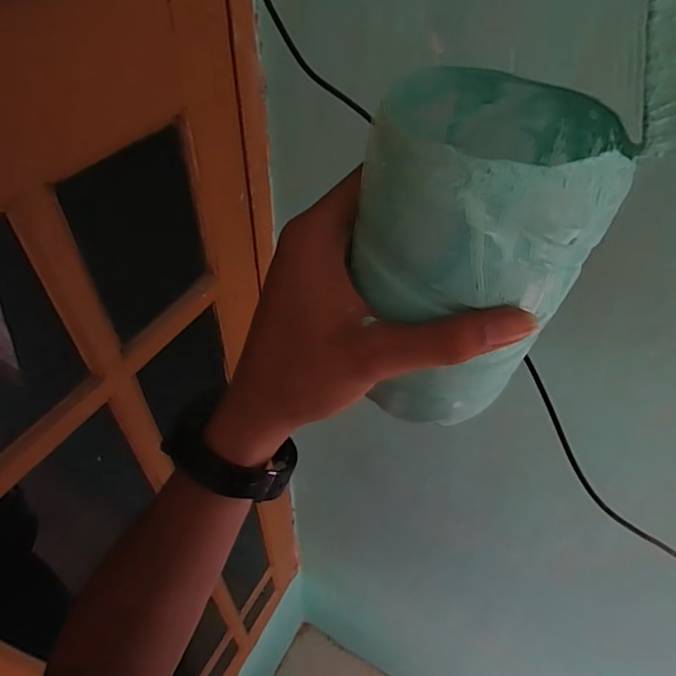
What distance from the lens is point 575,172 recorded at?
0.150 m

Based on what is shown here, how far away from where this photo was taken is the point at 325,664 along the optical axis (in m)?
1.670

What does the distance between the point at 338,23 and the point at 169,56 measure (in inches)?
4.98

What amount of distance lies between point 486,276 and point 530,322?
0.085ft

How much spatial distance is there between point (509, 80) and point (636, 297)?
11.21 inches

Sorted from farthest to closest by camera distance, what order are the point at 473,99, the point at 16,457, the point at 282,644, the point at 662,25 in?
1. the point at 282,644
2. the point at 16,457
3. the point at 473,99
4. the point at 662,25

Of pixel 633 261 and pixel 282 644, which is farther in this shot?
pixel 282 644

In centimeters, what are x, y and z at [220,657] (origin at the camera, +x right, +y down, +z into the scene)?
(-24.5, 66.8, 104.9)

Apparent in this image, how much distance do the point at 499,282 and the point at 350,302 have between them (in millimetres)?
60

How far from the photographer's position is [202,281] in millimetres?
493

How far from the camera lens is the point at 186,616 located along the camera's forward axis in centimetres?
30.5

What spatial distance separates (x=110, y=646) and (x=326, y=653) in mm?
1652

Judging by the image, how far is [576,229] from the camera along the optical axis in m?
0.165

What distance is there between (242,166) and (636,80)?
373 mm

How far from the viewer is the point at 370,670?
5.436 feet

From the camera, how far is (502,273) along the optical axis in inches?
6.84

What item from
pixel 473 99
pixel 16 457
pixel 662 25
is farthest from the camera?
pixel 16 457

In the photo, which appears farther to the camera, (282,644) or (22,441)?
(282,644)

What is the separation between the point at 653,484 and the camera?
1.671 feet

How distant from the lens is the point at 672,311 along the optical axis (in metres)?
0.401

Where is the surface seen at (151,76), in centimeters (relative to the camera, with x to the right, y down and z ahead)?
(-12.8, -18.0, 34.5)

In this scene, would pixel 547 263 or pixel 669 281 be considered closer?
pixel 547 263

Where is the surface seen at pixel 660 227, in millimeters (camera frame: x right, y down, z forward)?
(240, -83, 374)
